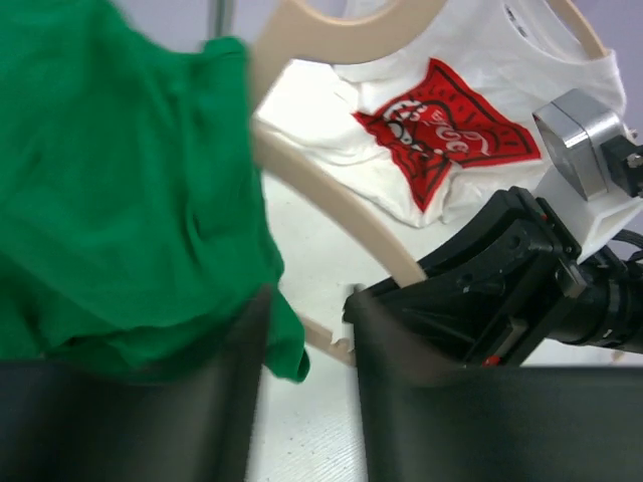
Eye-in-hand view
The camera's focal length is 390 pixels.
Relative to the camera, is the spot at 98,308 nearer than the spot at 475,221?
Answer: Yep
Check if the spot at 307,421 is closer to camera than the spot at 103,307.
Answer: Nope
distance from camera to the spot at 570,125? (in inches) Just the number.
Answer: 6.9
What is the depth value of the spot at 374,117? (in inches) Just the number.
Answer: 28.3
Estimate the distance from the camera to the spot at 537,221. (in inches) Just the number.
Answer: 8.1
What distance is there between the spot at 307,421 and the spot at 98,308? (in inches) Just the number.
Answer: 16.1
